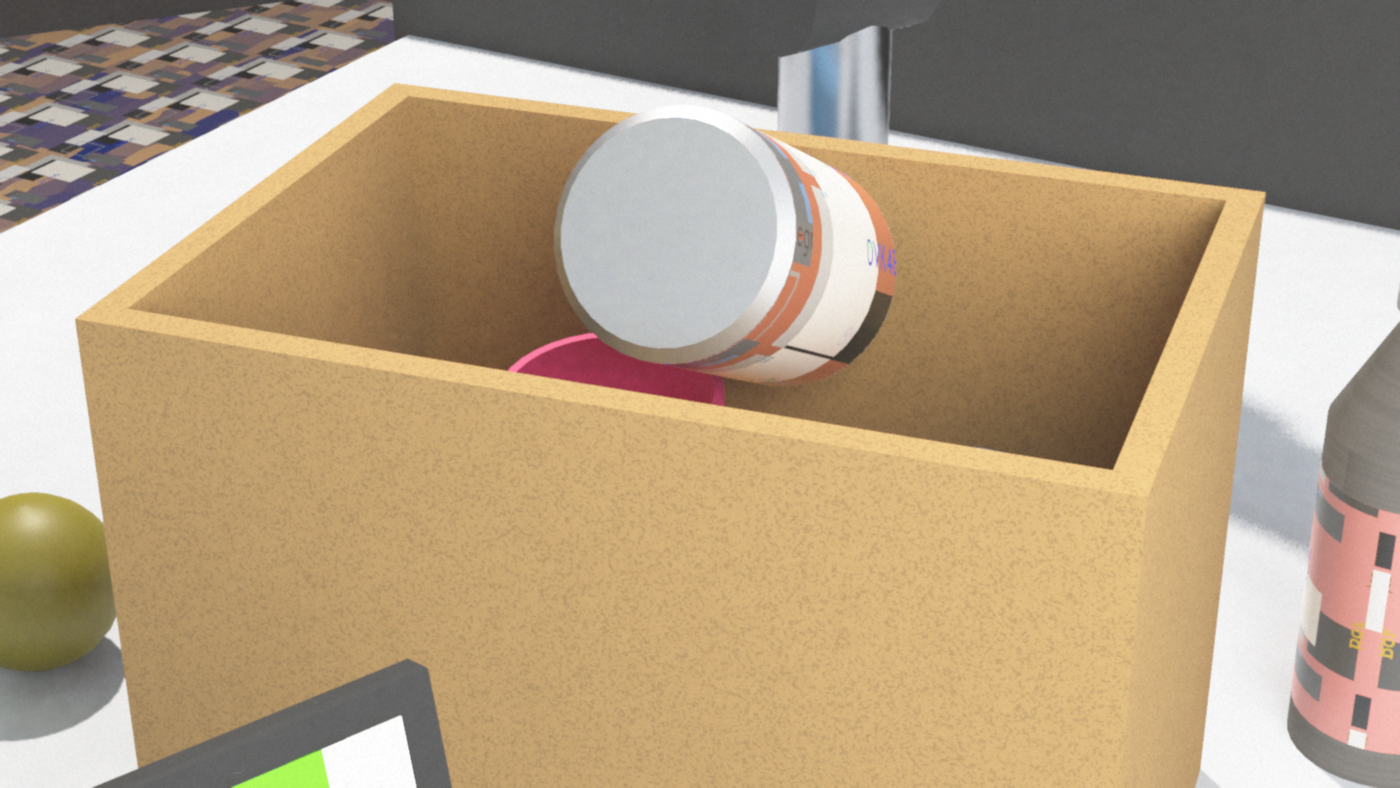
- Depth reading at the point at (323, 374) (millimetres)?
- about 645 mm
- Find the distance between the can at (722, 250) and the camera. Use millimetres.
- about 670 mm
- What distance is the ball at (51, 582) from the camera at (millimetres)?
- about 865 mm
- Order the point at (942, 744) and the point at (411, 780) by distance to the camera: which is closest?
- the point at (411, 780)
- For this image, determine the depth of the point at (555, 376). Use millimetres.
- about 792 mm
